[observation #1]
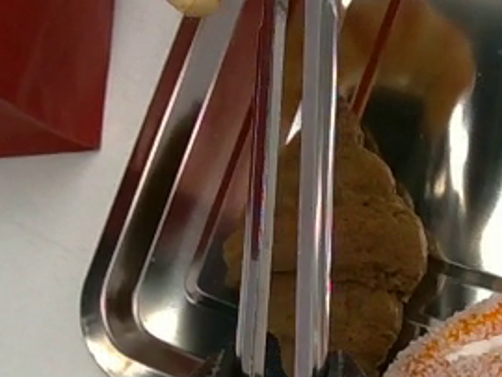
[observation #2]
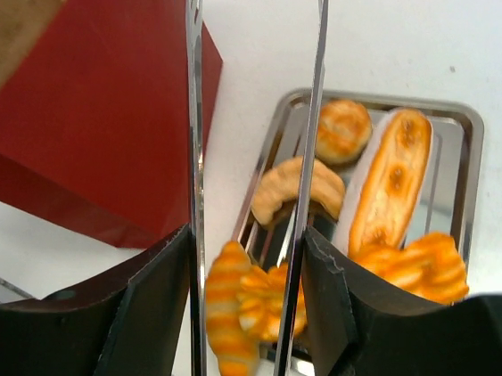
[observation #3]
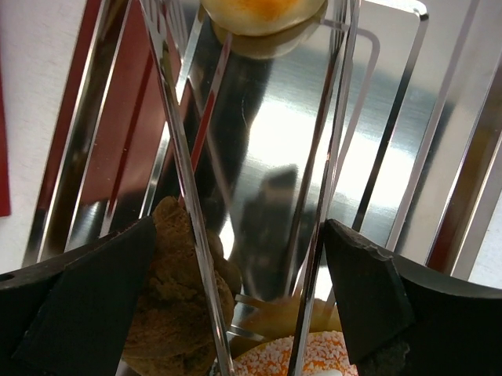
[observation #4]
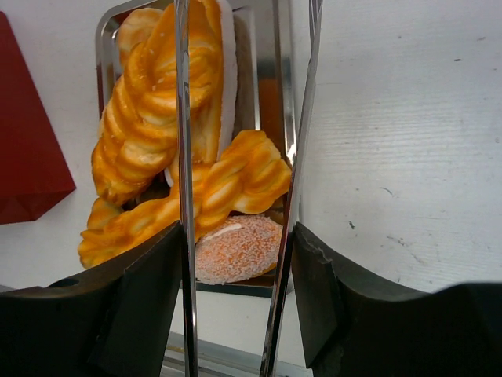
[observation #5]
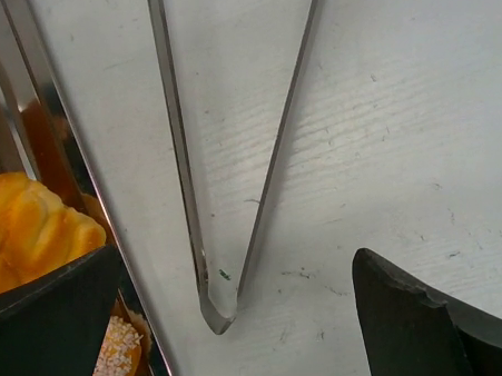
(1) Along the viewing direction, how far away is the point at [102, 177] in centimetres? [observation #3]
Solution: 19.9 centimetres
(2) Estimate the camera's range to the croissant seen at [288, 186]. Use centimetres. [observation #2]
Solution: 41.2 centimetres
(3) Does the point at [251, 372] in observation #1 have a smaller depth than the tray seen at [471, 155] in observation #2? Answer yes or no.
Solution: Yes
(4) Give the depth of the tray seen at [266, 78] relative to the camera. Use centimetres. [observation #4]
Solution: 31.8 centimetres
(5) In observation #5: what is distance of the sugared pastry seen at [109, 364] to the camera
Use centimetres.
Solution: 22.1 centimetres
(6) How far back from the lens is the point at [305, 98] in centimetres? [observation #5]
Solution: 23.9 centimetres
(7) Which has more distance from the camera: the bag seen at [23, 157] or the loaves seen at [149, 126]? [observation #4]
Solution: The bag
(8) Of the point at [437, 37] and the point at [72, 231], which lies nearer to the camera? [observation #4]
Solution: The point at [437, 37]
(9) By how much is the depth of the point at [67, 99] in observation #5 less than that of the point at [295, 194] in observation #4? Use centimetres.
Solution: 4.7 centimetres
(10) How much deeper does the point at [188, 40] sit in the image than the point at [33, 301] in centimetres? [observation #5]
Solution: 15.7 centimetres
